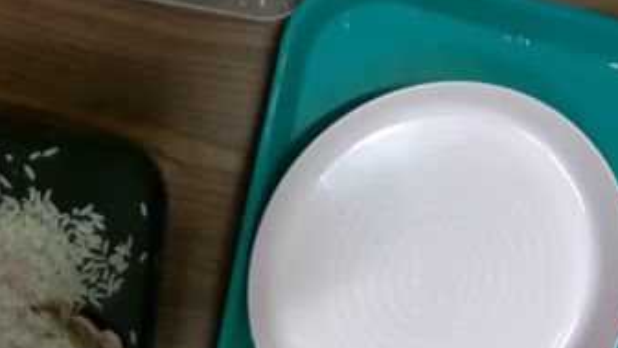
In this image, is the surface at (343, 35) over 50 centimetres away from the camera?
No
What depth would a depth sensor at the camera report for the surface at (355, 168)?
27.6 centimetres, roughly.
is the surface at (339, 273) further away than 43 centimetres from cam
No
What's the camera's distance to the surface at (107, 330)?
Estimated at 27.3 centimetres.
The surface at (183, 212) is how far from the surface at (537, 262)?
Somewhere around 17.5 centimetres.
